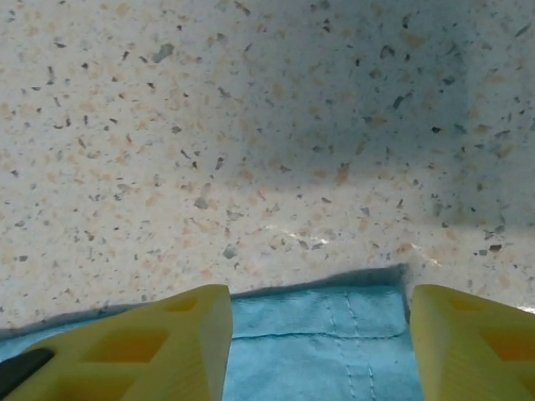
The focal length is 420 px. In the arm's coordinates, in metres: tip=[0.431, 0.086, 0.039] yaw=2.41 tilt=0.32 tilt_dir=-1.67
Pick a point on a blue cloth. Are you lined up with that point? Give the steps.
Blue cloth: at (325, 343)
Going straight down, the gripper lands at: (337, 255)
Error right in the image ≈ -0.004 m
Error up in the image ≈ -0.029 m
Image right, in the arm's axes = (cos(yaw), sin(yaw)) = (cos(2.41), sin(2.41)) = (-0.744, 0.668)
Image up, in the arm's axes = (-sin(yaw), cos(yaw)) = (-0.668, -0.744)
Move = error right × image right + error up × image up = -0.004 × (-0.744, 0.668) + (-0.029) × (-0.668, -0.744) = (0.022, 0.019) m
Goal = tip + move = (0.431, 0.086) + (0.022, 0.019) = (0.453, 0.105) m
Distance to move = √(0.022² + 0.019²) = 0.029 m
Lined up (within 0.02 m)? 0.029 ≥ 0.02, so no
